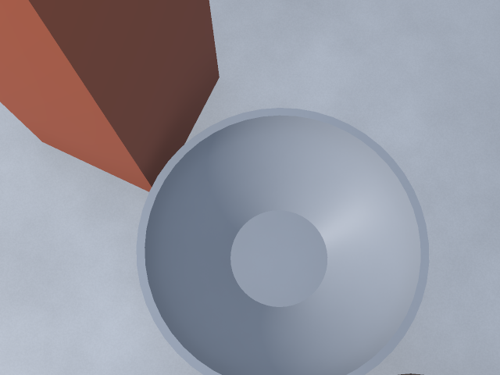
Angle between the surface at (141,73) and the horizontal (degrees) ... 90
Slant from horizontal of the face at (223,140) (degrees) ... 61
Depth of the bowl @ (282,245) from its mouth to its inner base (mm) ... 38
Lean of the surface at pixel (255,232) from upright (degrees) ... 90
